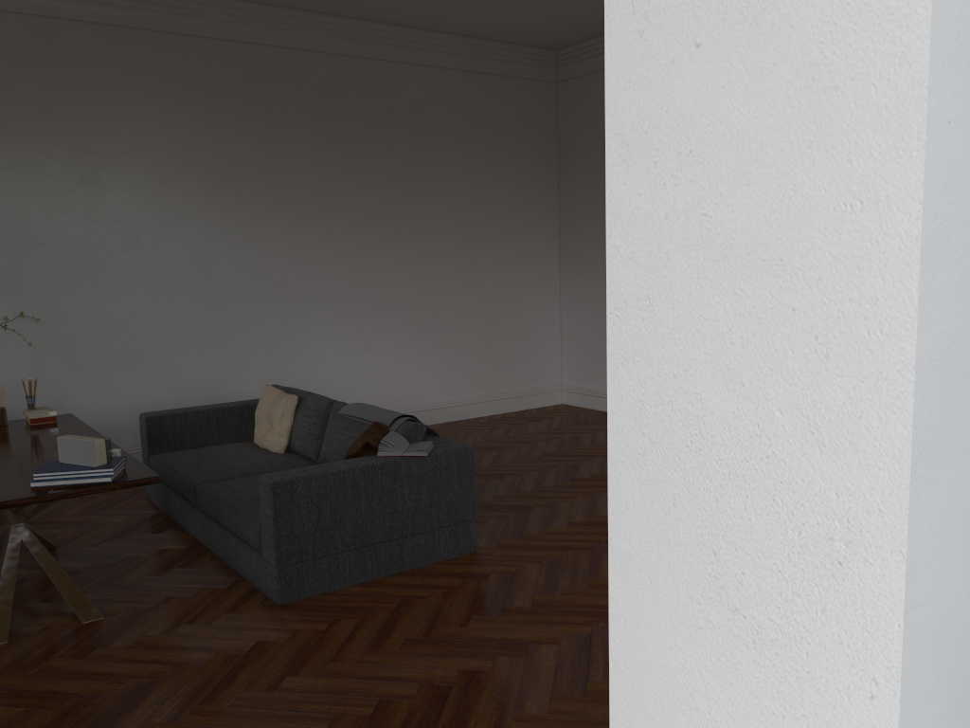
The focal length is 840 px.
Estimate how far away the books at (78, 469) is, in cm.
393.7
